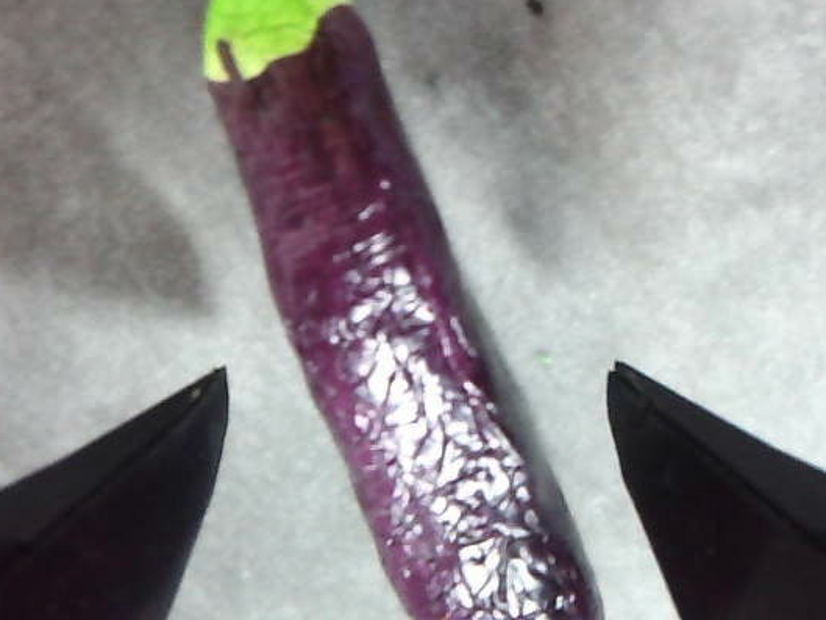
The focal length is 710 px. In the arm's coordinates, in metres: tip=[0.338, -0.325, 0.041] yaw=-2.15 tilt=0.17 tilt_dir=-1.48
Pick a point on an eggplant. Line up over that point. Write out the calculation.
Eggplant: at (383, 339)
Going straight down, the gripper lands at: (418, 389)
Gap right in the image: about -0.007 m
Gap up in the image: about 0.012 m
Image right, in the arm's axes = (cos(yaw), sin(yaw)) = (cos(-2.15), sin(-2.15)) = (-0.547, -0.837)
Image up, in the arm's axes = (-sin(yaw), cos(yaw)) = (0.837, -0.547)
Move = gap right * image right + gap up * image up = -0.007 * (-0.547, -0.837) + 0.012 * (0.837, -0.547) = (0.014, -0.001) m
New position = tip + move = (0.338, -0.325) + (0.014, -0.001) = (0.352, -0.326) m
Length of the move = sqrt(0.014^2 + (-0.001)^2) = 0.014 m
Lined up before the move (within 0.02 m)? 0.014 < 0.02, so yes
